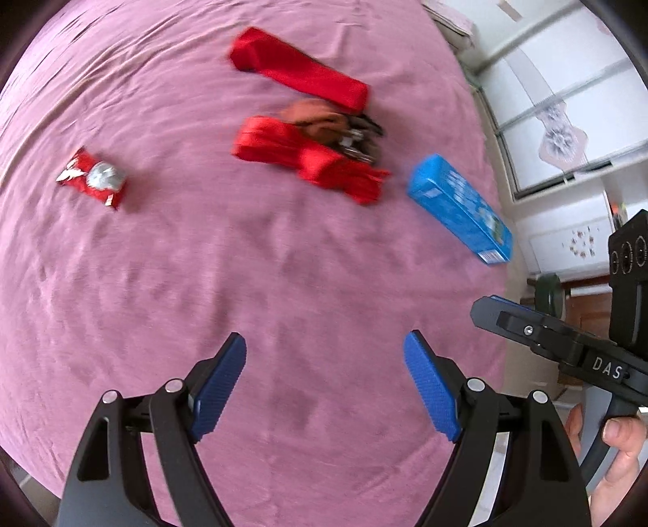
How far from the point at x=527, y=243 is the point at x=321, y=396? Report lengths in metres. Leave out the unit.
1.683

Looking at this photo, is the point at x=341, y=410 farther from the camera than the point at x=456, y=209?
Nope

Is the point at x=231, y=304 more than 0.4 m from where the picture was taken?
Nope

